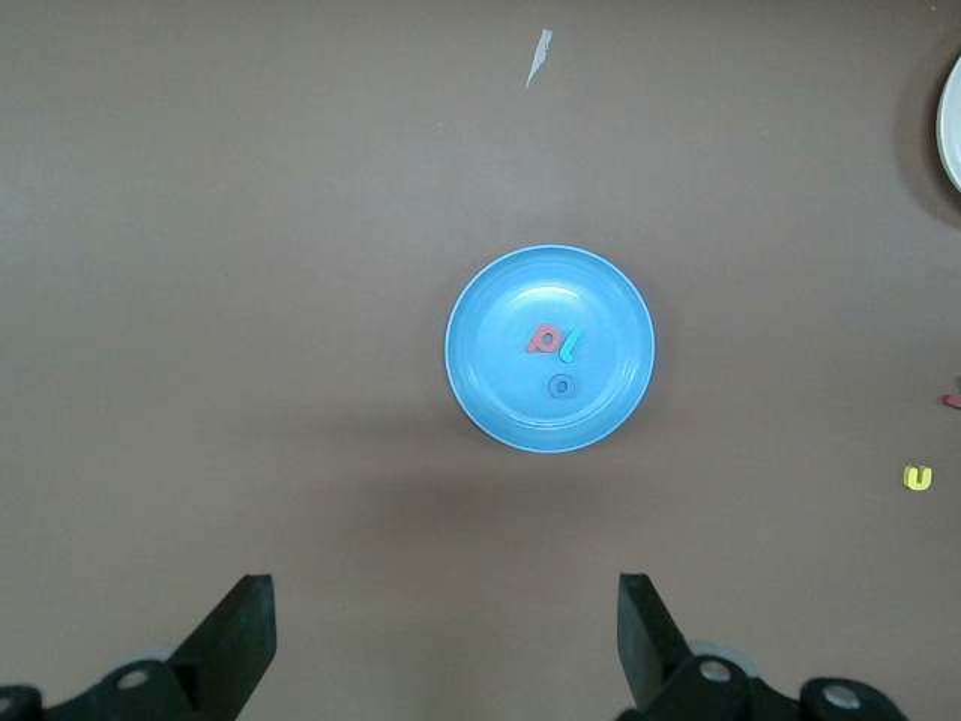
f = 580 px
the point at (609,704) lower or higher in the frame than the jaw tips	lower
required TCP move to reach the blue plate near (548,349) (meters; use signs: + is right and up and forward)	+0.071, +0.044, +0.406
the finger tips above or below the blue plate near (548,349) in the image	below
